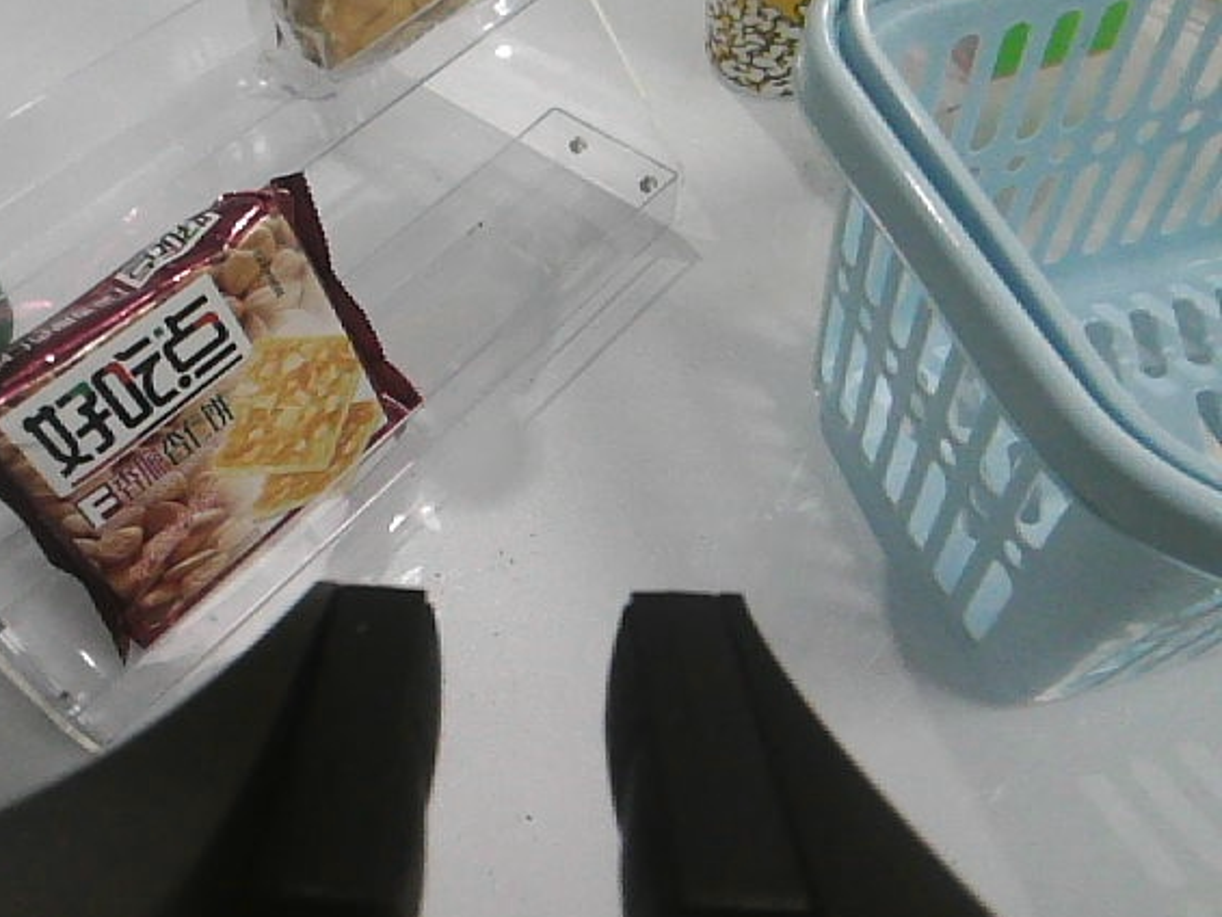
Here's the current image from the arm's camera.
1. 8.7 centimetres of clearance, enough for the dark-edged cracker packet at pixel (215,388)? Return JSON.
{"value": false}
